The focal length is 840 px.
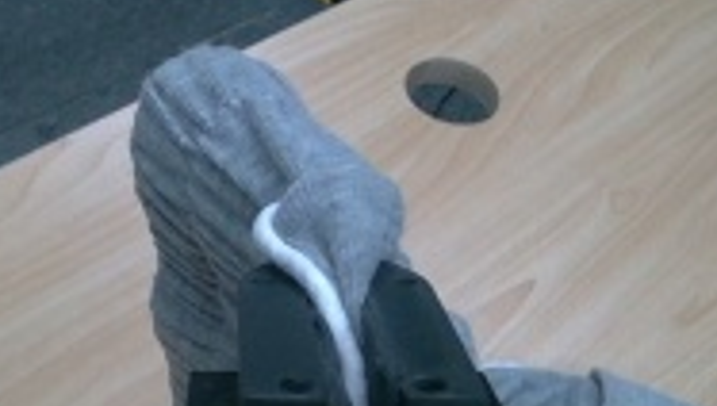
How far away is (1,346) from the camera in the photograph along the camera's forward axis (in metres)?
0.30

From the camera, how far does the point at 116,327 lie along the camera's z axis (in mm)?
316

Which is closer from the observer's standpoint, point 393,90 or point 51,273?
point 51,273

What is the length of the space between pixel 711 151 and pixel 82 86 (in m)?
0.99

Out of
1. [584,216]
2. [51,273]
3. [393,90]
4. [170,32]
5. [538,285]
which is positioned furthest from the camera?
[170,32]

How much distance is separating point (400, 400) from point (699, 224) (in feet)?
1.20

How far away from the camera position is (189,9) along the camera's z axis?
1.39 meters

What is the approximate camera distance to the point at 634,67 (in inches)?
19.06

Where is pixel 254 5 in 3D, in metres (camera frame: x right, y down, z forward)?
(-0.179, -0.330, 1.425)

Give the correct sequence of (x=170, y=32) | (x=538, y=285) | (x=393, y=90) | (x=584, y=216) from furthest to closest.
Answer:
(x=170, y=32), (x=393, y=90), (x=584, y=216), (x=538, y=285)

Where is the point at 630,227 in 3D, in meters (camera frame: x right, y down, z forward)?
(0.123, 0.013, 0.404)

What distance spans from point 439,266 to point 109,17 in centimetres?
111.8

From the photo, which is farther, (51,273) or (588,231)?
(588,231)

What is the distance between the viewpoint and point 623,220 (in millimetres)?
406

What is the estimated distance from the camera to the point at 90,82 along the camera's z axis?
123.7cm

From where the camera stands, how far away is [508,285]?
367 mm

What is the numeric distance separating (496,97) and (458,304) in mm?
135

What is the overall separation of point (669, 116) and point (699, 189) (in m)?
0.05

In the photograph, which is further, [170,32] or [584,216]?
[170,32]

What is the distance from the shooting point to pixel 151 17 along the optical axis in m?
1.36

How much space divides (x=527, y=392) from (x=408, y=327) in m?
0.25

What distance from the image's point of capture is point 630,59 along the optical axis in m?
0.49

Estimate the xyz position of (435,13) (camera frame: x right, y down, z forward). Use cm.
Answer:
(4.0, -10.4, 48.4)
